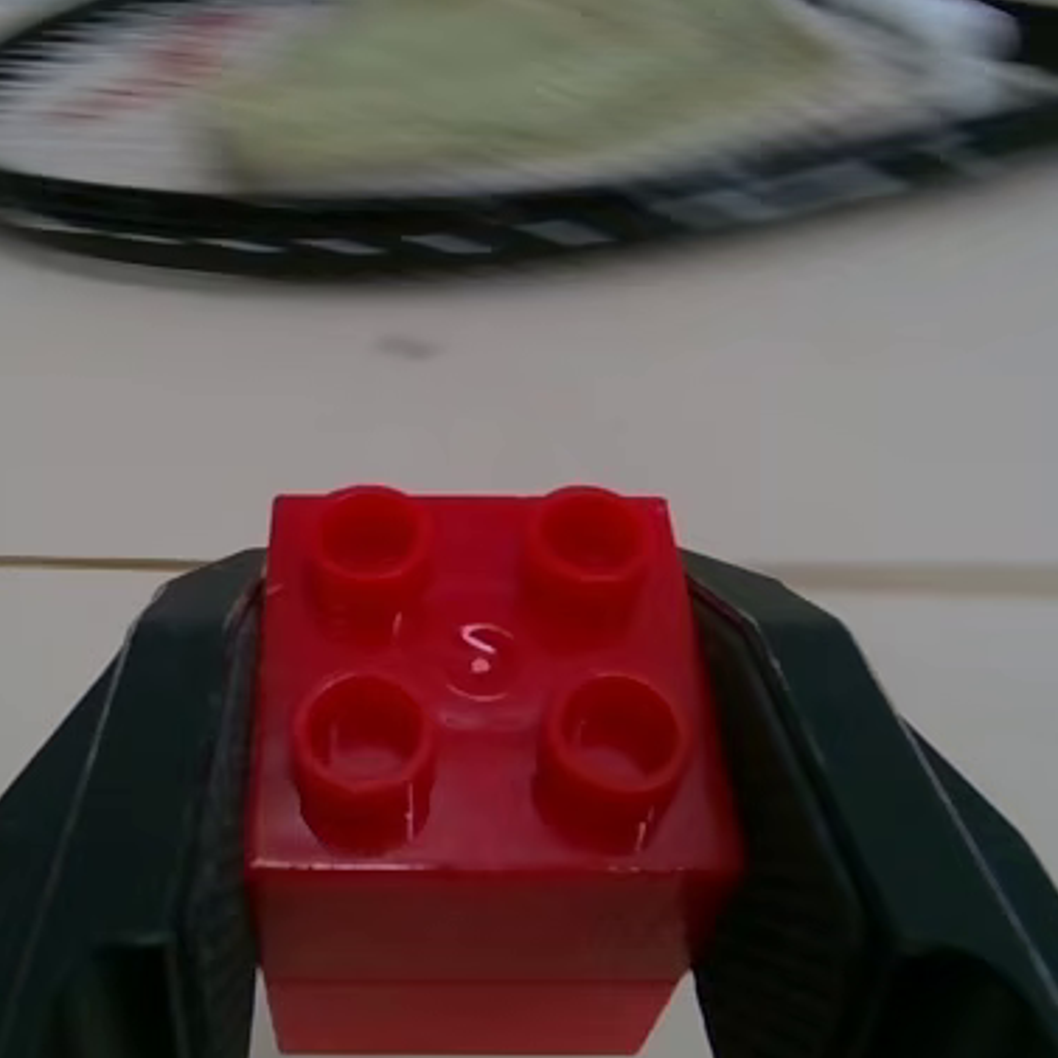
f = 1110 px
**I'm wondering whether the red studded plastic brick at pixel (481, 761) is less wide than 1.5cm.
a) Yes
b) No**
b

**Give me the longest visible dimension of the red studded plastic brick at pixel (481, 761).
a) 8.3cm
b) 1.3cm
c) 4.4cm
d) 2.4cm**
c

**Estimate depth: the red studded plastic brick at pixel (481, 761).
a) 7.1cm
b) 12.8cm**
a

